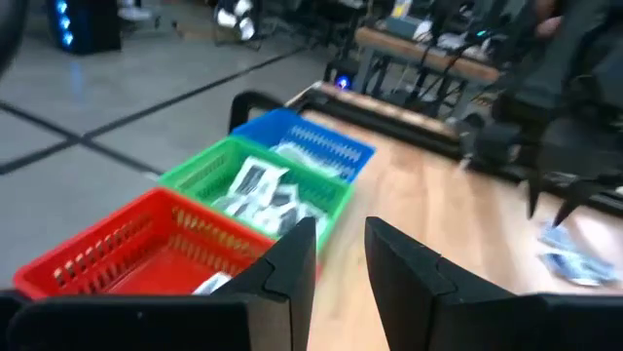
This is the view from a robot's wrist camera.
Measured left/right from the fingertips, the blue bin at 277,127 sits 6 cm left.
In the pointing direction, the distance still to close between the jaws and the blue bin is 35 cm.
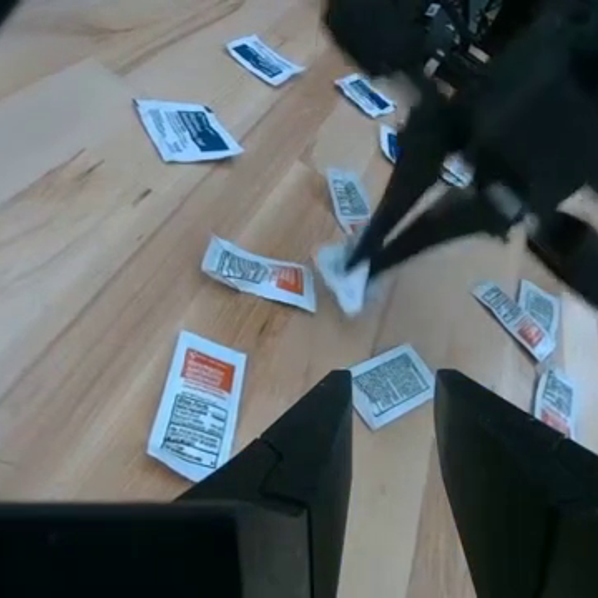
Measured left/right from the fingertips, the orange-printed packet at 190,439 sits 7 cm left.
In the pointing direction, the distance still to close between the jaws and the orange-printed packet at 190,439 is 8 cm.
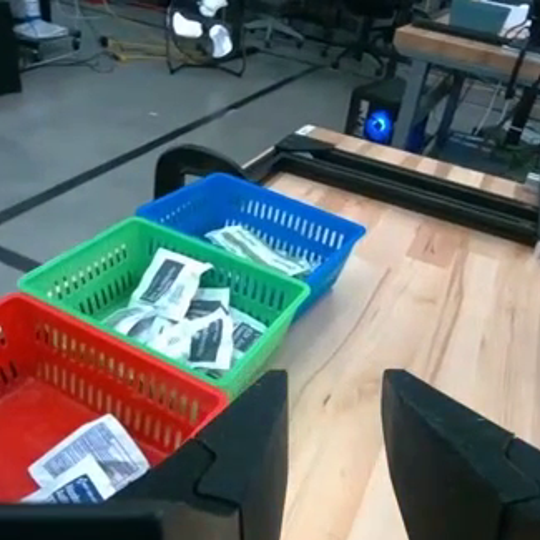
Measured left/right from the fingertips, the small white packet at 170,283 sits 9 cm left.
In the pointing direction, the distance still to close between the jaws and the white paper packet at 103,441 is 14 cm.
